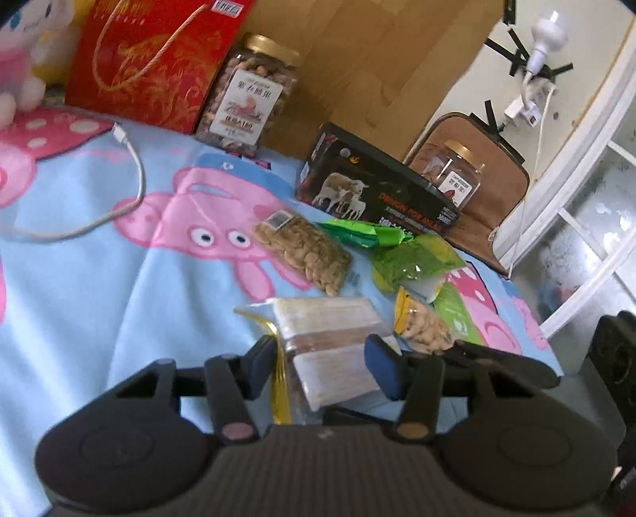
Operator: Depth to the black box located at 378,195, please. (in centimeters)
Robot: 32.7cm
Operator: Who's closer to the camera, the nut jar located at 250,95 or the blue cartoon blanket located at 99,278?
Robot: the blue cartoon blanket
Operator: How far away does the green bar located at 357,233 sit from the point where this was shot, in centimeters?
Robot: 27.7cm
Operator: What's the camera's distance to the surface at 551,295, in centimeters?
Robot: 60.0cm
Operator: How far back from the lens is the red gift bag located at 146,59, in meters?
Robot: 0.229m
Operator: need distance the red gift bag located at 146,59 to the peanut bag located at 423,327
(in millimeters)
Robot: 410mm
